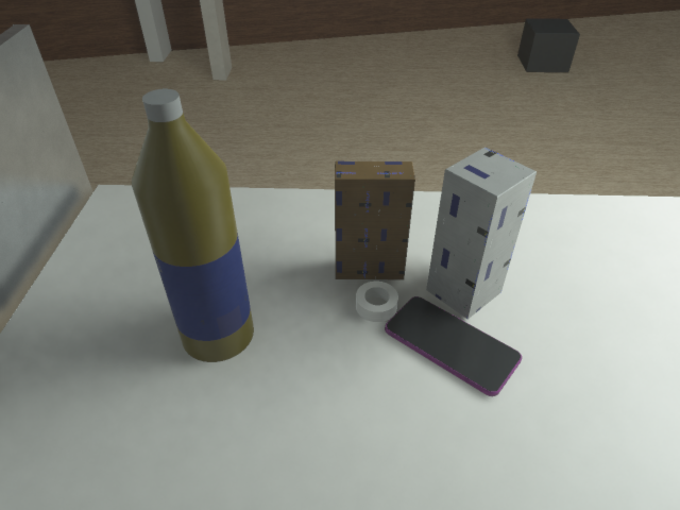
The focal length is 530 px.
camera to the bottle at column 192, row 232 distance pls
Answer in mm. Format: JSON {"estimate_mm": 492}
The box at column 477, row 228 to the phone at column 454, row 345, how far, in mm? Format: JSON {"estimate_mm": 145}
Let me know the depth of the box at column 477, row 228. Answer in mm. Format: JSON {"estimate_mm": 584}
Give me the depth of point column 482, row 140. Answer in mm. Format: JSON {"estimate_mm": 2240}
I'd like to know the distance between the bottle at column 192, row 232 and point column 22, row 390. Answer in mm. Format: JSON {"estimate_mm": 298}
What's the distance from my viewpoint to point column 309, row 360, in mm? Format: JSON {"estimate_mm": 624}
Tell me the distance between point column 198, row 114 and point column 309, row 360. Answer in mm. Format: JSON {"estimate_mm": 2048}
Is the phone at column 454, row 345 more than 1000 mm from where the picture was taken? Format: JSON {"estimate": false}
